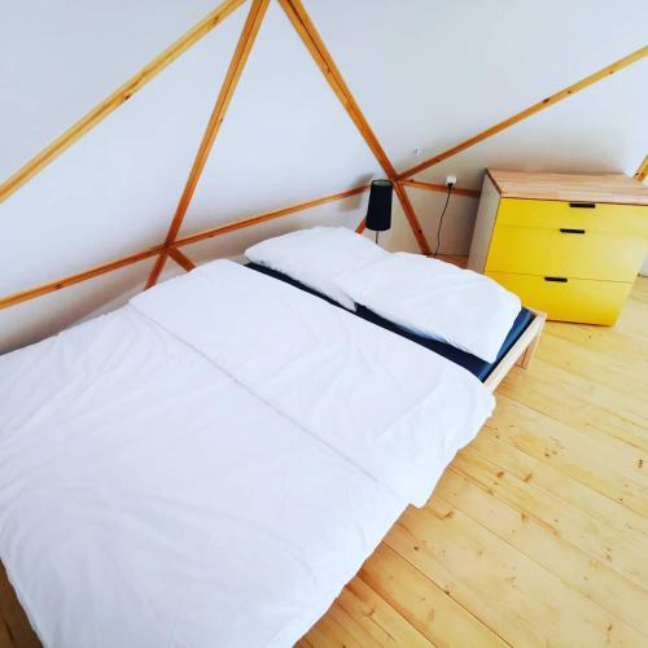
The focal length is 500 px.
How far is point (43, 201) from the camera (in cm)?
157.8
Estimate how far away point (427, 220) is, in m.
3.031
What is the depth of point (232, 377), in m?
1.580
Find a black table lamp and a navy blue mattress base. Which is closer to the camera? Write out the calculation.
Black table lamp: at (380, 206), depth ≈ 261.4 cm
Navy blue mattress base: at (423, 341), depth ≈ 178.7 cm
Comparison: 178.7 < 261.4
Closer: navy blue mattress base
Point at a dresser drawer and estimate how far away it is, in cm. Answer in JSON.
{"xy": [568, 297], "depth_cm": 243.3}
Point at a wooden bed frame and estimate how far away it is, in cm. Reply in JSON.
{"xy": [519, 350], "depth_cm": 184.3}
